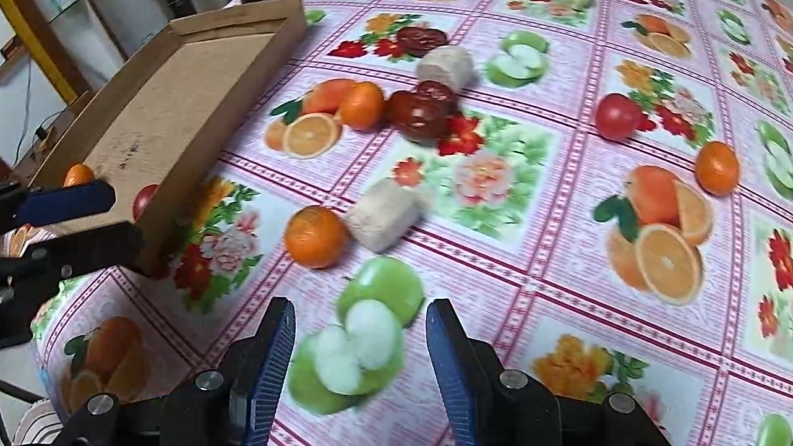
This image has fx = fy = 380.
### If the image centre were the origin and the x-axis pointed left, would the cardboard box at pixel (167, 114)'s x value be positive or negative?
positive

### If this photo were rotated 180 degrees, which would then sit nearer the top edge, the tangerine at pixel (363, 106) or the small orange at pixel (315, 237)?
the small orange

